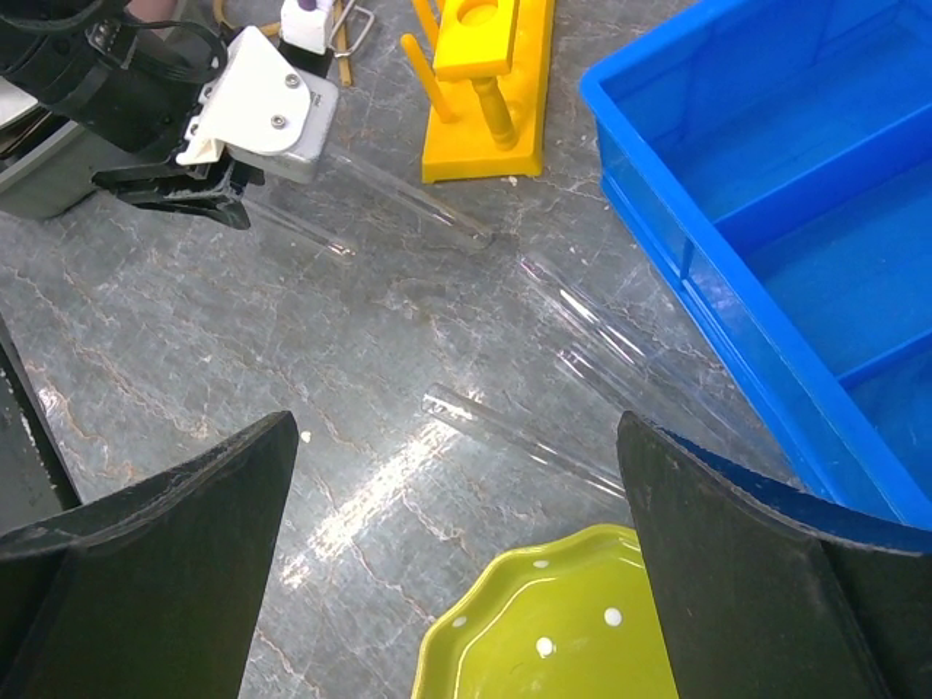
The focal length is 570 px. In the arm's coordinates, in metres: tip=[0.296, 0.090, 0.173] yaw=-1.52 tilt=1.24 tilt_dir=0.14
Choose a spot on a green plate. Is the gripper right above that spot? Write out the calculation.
Green plate: at (558, 618)
Spot straight below the gripper: (538, 498)
Gap right in the image ≈ 0.007 m
Gap up in the image ≈ -0.056 m
Image right, in the arm's axes = (cos(yaw), sin(yaw)) = (cos(-1.52), sin(-1.52)) = (0.051, -0.999)
Image up, in the arm's axes = (-sin(yaw), cos(yaw)) = (0.999, 0.051)
Move = gap right × image right + gap up × image up = 0.007 × (0.051, -0.999) + (-0.056) × (0.999, 0.051) = (-0.056, -0.010) m
New position = tip + move = (0.296, 0.090) + (-0.056, -0.010) = (0.240, 0.080) m
Distance to move = √((-0.056)² + (-0.010)²) = 0.057 m
Lined up (within 0.02 m)? 0.057 ≥ 0.02, so no
